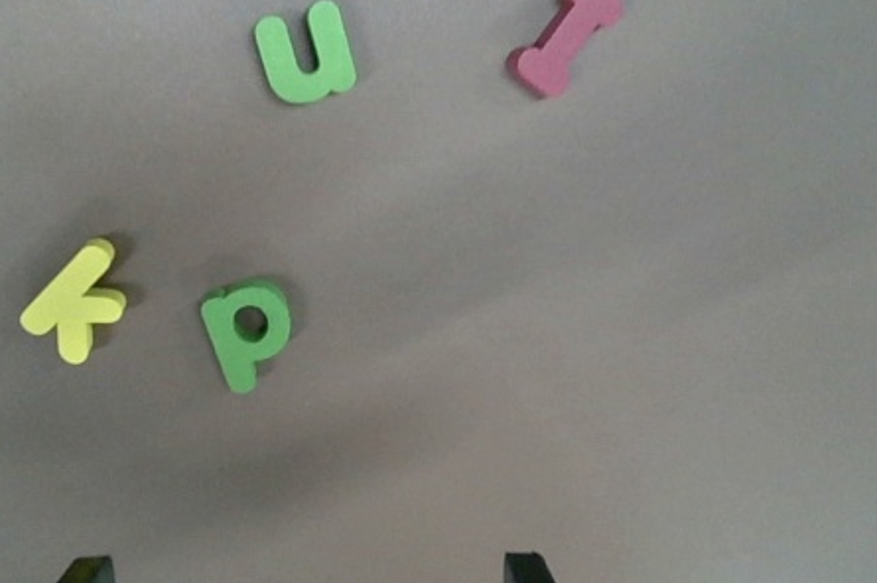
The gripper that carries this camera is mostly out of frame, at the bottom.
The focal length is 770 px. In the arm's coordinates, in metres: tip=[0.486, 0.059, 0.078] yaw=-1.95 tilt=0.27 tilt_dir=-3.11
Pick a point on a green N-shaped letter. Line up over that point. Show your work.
Green N-shaped letter: at (298, 85)
Going straight down, the gripper lands at: (294, 388)
Offset right in the image ≈ 0.004 m
Offset up in the image ≈ 0.094 m
Image right, in the arm's axes = (cos(yaw), sin(yaw)) = (cos(-1.95), sin(-1.95)) = (-0.370, -0.929)
Image up, in the arm's axes = (-sin(yaw), cos(yaw)) = (0.929, -0.370)
Move = offset right × image right + offset up × image up = 0.004 × (-0.370, -0.929) + 0.094 × (0.929, -0.370) = (0.086, -0.038) m
Target = tip + move = (0.486, 0.059) + (0.086, -0.038) = (0.572, 0.021) m
Length of the move = √(0.086² + (-0.038)²) = 0.094 m
Lined up already (within 0.02 m)? 0.094 ≥ 0.02, so no
